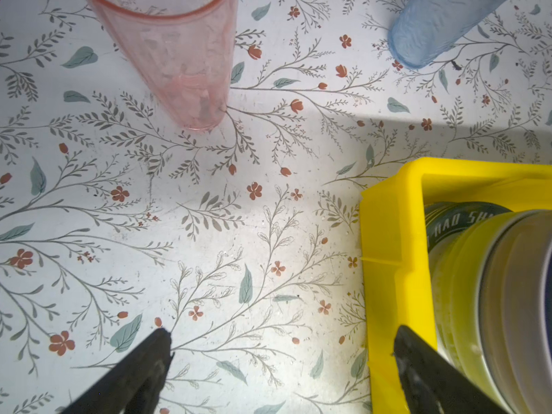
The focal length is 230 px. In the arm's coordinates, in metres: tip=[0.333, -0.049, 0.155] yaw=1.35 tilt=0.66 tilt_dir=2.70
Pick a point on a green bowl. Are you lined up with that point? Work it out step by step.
Green bowl: at (465, 286)
Where the gripper would land if lowered straight down: (253, 288)
Offset right in the picture ≈ 0.144 m
Offset up in the picture ≈ 0.010 m
Picture right, in the arm's axes = (cos(yaw), sin(yaw)) = (cos(1.35), sin(1.35)) = (0.219, 0.976)
Picture up, in the arm's axes = (-sin(yaw), cos(yaw)) = (-0.976, 0.219)
Move = offset right * picture right + offset up * picture up = 0.144 * (0.219, 0.976) + 0.010 * (-0.976, 0.219) = (0.022, 0.143) m
Goal = tip + move = (0.333, -0.049) + (0.022, 0.143) = (0.355, 0.094) m
Length of the move = sqrt(0.022^2 + 0.143^2) = 0.145 m
Lined up (within 0.02 m)? 0.145 >= 0.02, so no
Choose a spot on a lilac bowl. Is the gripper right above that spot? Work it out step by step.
Lilac bowl: at (529, 304)
Where the gripper would land if lowered straight down: (253, 288)
Offset right in the picture ≈ 0.141 m
Offset up in the picture ≈ 0.006 m, ignoring height (the point only appears below the landing spot because of the viewpoint)
Picture right, in the arm's axes = (cos(yaw), sin(yaw)) = (cos(1.35), sin(1.35)) = (0.219, 0.976)
Picture up, in the arm's axes = (-sin(yaw), cos(yaw)) = (-0.976, 0.219)
Move = offset right * picture right + offset up * picture up = 0.141 * (0.219, 0.976) + 0.006 * (-0.976, 0.219) = (0.025, 0.139) m
Goal = tip + move = (0.333, -0.049) + (0.025, 0.139) = (0.358, 0.090) m
Length of the move = sqrt(0.025^2 + 0.139^2) = 0.141 m
Lined up (within 0.02 m)? 0.141 >= 0.02, so no
